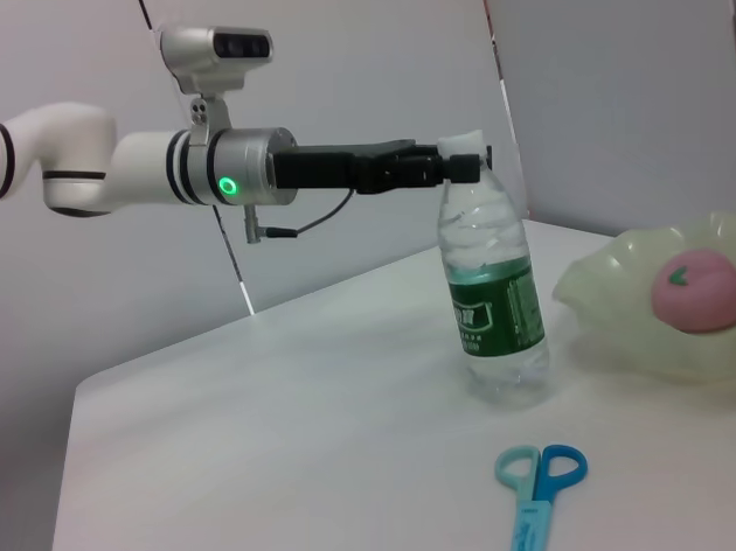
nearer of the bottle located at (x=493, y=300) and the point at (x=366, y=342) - The bottle located at (x=493, y=300)
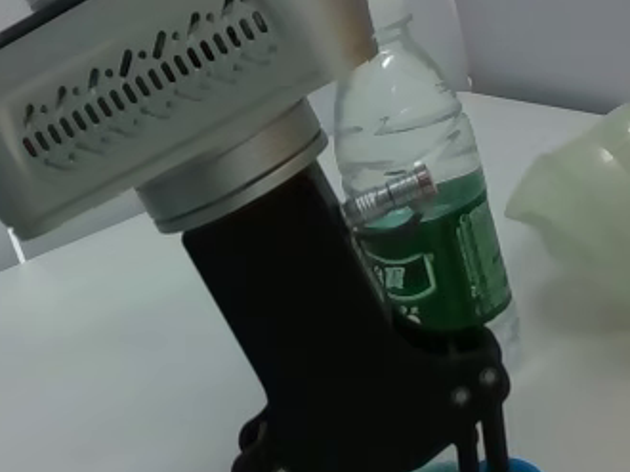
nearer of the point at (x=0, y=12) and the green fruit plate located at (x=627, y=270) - The green fruit plate located at (x=627, y=270)
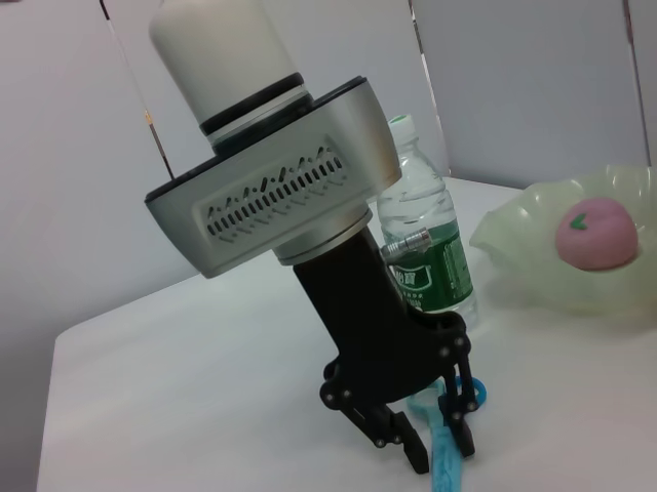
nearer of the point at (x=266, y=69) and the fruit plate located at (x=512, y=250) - The point at (x=266, y=69)
